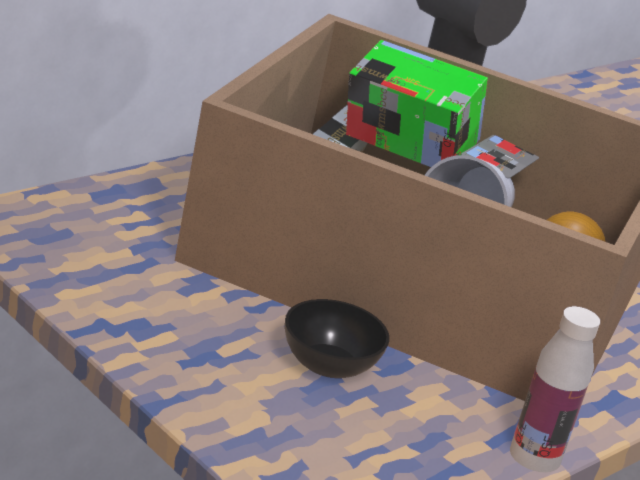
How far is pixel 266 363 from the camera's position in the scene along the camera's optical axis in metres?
1.325

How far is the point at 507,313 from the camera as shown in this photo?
1.325 metres

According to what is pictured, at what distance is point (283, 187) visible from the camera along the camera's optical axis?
4.474 feet

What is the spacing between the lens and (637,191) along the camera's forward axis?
5.057 ft

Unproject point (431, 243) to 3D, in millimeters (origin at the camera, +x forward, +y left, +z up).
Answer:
(1327, -98, -3)

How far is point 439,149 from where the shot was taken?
1.493 metres

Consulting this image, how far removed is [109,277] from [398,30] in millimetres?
807

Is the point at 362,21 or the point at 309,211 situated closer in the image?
the point at 309,211

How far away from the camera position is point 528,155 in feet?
4.996

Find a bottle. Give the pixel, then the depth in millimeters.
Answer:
(556, 393), 1227 millimeters

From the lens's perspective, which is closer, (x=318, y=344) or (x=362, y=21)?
(x=318, y=344)

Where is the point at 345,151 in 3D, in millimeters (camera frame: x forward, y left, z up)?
(1329, -22, 78)

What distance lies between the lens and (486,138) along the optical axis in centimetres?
158.4

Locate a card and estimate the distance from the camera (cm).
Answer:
(502, 155), 150.2 cm

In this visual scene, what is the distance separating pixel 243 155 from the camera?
4.484ft

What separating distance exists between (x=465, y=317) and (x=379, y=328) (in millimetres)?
77

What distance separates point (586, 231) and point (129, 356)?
49.4cm

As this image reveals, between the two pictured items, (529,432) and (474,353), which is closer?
(529,432)

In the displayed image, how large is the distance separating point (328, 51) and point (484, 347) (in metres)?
0.422
